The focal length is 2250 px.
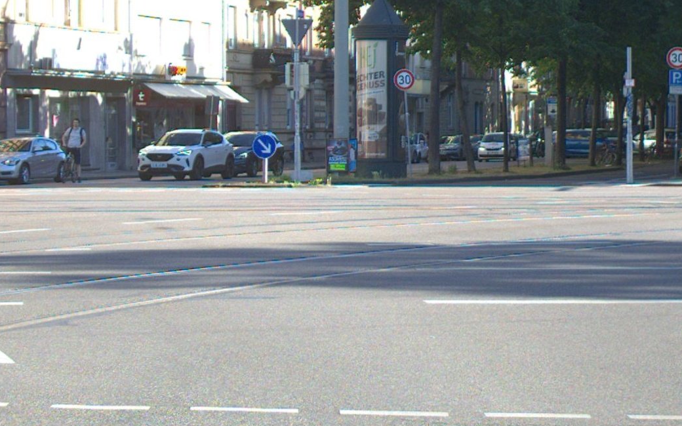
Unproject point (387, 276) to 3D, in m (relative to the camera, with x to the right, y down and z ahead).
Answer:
(0.40, 0.54, 19.47)

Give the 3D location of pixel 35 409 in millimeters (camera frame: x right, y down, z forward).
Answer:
(-1455, 928, 10721)

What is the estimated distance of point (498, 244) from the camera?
24.3m

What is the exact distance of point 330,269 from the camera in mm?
20284

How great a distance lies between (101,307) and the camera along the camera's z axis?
16.2m

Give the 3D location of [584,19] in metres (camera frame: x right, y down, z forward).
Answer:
(8.10, -6.40, 74.58)

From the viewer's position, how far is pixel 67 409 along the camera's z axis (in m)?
11.0

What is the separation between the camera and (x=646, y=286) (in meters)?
18.6

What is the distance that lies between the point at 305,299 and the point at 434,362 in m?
4.06

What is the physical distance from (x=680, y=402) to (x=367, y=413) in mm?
1748

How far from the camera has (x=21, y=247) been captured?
2368 centimetres

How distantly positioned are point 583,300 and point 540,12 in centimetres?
5765

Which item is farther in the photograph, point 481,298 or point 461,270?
point 461,270

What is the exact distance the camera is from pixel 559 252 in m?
22.5

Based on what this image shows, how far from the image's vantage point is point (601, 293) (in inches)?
710

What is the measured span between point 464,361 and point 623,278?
6.20 m

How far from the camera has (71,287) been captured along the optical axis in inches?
716

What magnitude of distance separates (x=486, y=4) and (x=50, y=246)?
45.8 metres

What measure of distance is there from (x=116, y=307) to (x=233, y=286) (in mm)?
2080
